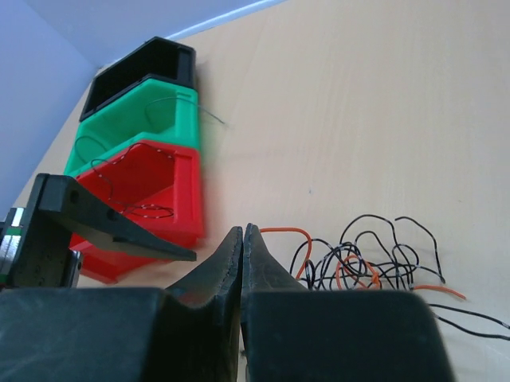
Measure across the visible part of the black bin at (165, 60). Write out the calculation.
Real size: about 18.5 cm
Opposite edges: (90, 86), (195, 57)
Size in the image = sqrt((195 - 90)^2 + (86 - 57)^2) = 109 px
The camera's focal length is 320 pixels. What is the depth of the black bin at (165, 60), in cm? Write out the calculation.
Distance = focal length * real size / size in the image = 320 * 18.5 / 109 = 54.3 cm
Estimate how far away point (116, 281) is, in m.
0.371
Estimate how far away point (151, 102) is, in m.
0.446
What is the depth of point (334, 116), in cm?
34.4
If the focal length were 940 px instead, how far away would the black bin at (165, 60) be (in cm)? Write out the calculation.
Distance = focal length * real size / size in the image = 940 * 18.5 / 109 = 159.5 cm
